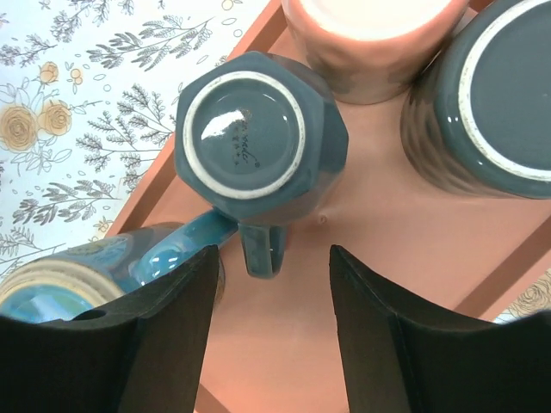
Question: How far does the blue butterfly mug seen at (87, 275) sit from the salmon tray seen at (275, 344)? A rough figure will do.
Answer: Around 15 cm, point to point.

Question: what is distance of the pink cup seen at (370, 43) to the camera
A rough figure will do.
Answer: 13 cm or so.

Question: i need the depth for the blue butterfly mug seen at (87, 275)
A rough figure will do.
Answer: Roughly 14 cm.

